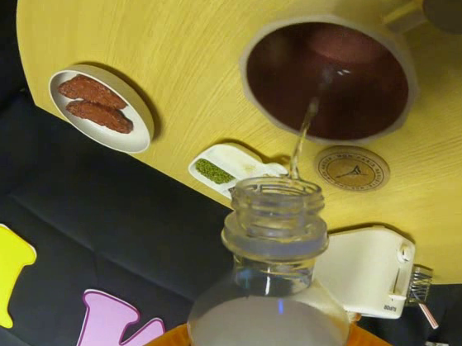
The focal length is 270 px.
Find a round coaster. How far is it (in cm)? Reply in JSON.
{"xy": [352, 168], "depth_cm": 31.9}
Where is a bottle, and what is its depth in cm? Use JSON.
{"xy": [269, 334], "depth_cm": 8.5}
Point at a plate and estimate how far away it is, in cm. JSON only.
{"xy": [102, 109], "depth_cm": 32.7}
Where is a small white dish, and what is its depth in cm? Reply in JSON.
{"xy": [226, 169], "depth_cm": 41.5}
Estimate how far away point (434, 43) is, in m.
0.13
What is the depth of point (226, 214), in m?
0.67
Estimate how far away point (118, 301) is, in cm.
52.3
